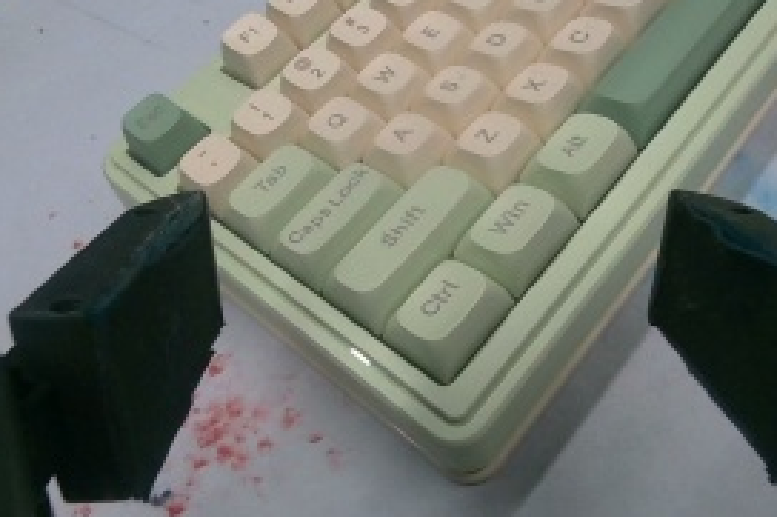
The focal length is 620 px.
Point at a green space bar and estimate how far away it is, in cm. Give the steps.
Position in the image: (635, 95)
Opposite edges: (675, 0), (726, 41)
Span in pixels = √((726 - 675)² + (41 - 0)²) = 65 px
True span ≈ 1.6 cm
Depth = focal length · true span / span in pixels = 620 · 1.6 / 65 = 15.3 cm
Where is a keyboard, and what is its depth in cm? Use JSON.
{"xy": [449, 115], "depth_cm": 15.2}
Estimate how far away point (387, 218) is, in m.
0.138
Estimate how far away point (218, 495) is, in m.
0.144
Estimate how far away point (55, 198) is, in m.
0.228
